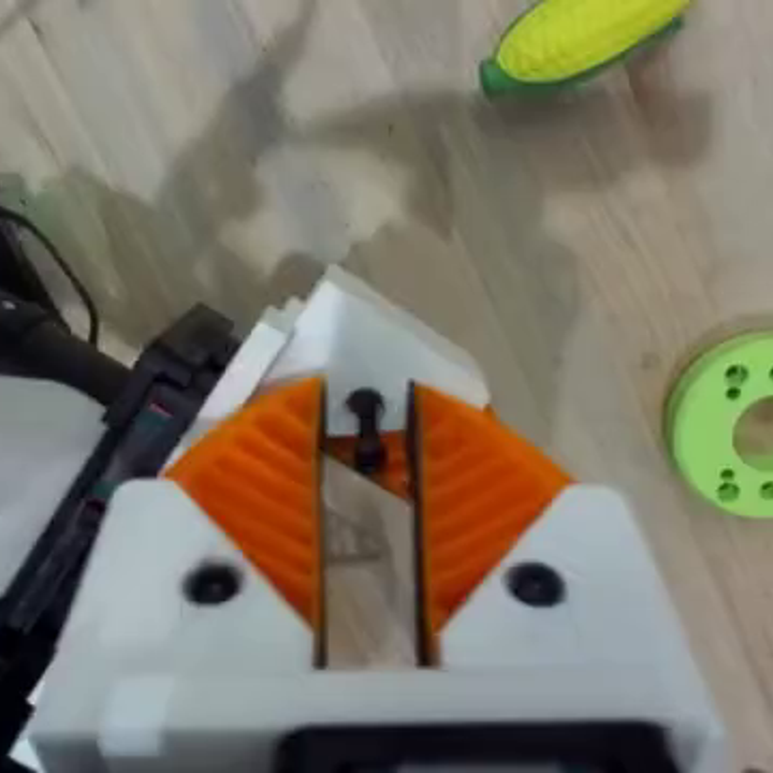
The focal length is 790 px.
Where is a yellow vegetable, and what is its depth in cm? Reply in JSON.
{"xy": [582, 41], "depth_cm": 30.7}
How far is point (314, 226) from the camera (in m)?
0.368
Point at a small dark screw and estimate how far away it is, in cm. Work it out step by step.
Pixel: (366, 415)
Edge pixels: (365, 387), (365, 473)
Size in the image = 473 − 387 = 86 px
Actual size ≈ 2.2 cm
Depth = focal length × actual size ÷ size in the image = 790 × 2.2 ÷ 86 = 20.2 cm
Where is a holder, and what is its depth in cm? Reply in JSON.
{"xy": [698, 439], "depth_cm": 36.3}
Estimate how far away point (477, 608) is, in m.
0.091
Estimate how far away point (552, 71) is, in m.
0.312
